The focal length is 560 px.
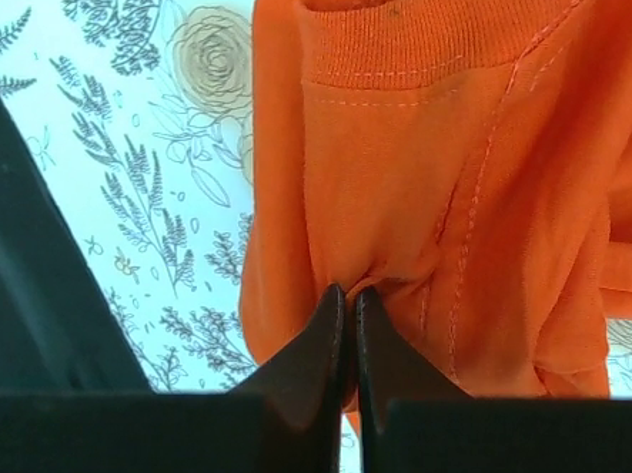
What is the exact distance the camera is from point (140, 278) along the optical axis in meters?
0.264

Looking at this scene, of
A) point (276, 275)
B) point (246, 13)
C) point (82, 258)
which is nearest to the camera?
point (276, 275)

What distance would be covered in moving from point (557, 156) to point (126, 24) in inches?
6.31

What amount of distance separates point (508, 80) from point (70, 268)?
0.762ft

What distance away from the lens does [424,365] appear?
3.58 inches

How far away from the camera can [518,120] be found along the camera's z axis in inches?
4.91

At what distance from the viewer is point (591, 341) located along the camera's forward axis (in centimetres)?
14.8

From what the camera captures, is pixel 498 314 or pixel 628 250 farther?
pixel 628 250

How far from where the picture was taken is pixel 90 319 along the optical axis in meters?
0.290

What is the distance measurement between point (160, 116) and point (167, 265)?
0.225 ft

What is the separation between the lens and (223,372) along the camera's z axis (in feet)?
0.889

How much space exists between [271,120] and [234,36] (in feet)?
0.161

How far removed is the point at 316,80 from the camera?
0.135 metres

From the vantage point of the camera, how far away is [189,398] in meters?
0.035

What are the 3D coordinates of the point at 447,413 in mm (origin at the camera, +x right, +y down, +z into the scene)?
(8, 10, 33)

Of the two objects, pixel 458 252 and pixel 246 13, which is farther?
pixel 246 13

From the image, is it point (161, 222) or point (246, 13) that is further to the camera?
point (161, 222)

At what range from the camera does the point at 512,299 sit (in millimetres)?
133

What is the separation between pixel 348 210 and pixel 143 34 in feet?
0.398

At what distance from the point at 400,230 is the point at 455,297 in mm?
22

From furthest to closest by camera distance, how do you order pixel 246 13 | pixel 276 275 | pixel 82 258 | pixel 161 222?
pixel 82 258
pixel 161 222
pixel 246 13
pixel 276 275

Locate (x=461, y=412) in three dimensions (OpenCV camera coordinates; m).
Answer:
(0.009, 0.010, 0.033)

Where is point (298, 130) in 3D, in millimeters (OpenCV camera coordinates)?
(-5, -30, 158)
